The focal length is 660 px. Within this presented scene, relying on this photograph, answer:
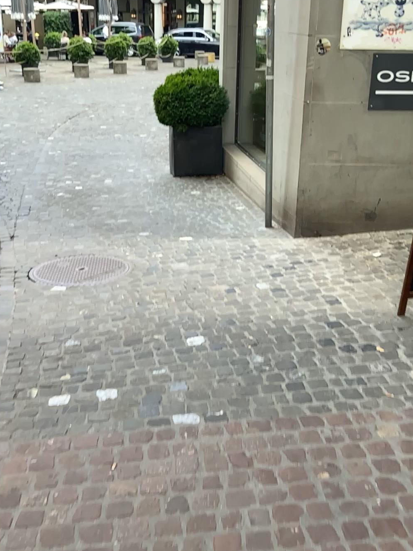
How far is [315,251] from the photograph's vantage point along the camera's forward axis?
16.0 feet

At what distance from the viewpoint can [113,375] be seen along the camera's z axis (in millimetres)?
3154

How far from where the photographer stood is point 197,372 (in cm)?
316

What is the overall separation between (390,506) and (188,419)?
0.91m

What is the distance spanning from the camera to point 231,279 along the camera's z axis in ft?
14.3

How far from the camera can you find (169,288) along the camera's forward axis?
424 centimetres

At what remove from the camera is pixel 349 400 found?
2.85 m

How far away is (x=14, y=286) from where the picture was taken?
14.3 feet

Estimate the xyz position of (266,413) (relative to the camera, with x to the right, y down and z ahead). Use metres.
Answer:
(0.25, 0.58, 2.78)

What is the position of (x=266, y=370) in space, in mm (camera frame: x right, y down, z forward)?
(284, 451, 3159)

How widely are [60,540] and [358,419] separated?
1.26 m

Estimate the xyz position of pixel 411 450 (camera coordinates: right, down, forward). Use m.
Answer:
(0.77, 0.65, 2.46)

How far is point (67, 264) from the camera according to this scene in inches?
188

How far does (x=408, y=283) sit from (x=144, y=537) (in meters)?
2.15

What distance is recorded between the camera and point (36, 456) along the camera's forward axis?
8.32 feet
